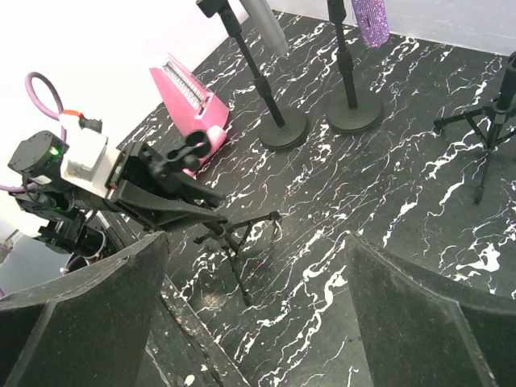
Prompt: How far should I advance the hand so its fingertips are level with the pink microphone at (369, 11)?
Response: 37.9 centimetres

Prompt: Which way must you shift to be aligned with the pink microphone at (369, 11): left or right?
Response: right

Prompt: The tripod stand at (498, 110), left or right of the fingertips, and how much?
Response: right by 31.5 centimetres

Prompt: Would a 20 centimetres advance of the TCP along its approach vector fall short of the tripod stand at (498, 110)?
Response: yes

